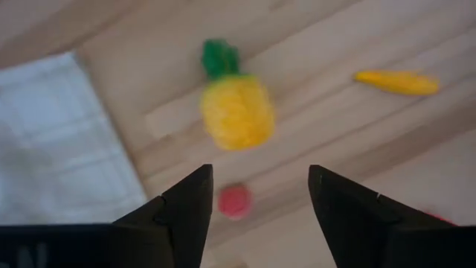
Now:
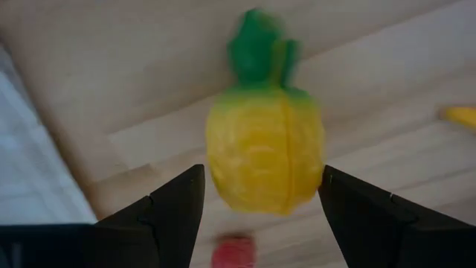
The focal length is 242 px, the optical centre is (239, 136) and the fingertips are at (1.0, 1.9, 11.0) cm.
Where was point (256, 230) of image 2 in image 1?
[248, 181]
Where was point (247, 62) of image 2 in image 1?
[211, 64]
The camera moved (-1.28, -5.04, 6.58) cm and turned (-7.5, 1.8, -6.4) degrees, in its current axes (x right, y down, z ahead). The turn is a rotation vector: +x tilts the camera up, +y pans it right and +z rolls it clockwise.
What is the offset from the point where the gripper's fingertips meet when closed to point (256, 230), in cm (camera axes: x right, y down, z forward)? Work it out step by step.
Match in image 1: (248, 181)
Lens distortion: small
Without the rotation = (248, 181) rotated by (7.5, -1.8, 6.4) degrees = (237, 149)
Shift in y = 149 - 230 = -81 px
Pixels from centre = 149 - 136 = 13 px
Depth = (focal length * move down - pixels from centre * move ahead) / shift = (242 * (-5.04) - 13 * 6.58) / (-81) = (-1219.68 - 85.54) / (-81) = -1305.22 / (-81) = 16.1 cm
Right of the camera = (x - centre x) * depth / focal length = (256 - 239) * 16.1 / 242 = 1.1 cm
Down from the camera = (y - centre y) * depth / focal length = (230 - 136) * 16.1 / 242 = 6.3 cm
From the fingertips = (right, down, depth) - fingertips = (1.1, 6.3, 16.1) - (1.0, 1.9, 11.0) = (0.1, 4.4, 5.1) cm
Is that point where the fingertips would close? no
